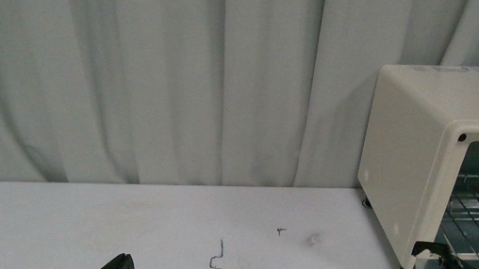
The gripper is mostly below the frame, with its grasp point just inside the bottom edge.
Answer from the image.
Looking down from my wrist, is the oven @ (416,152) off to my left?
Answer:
no
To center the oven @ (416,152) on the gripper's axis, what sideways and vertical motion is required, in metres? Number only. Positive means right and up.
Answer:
(0.166, -0.100)
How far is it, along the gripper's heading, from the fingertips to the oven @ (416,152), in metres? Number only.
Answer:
0.266
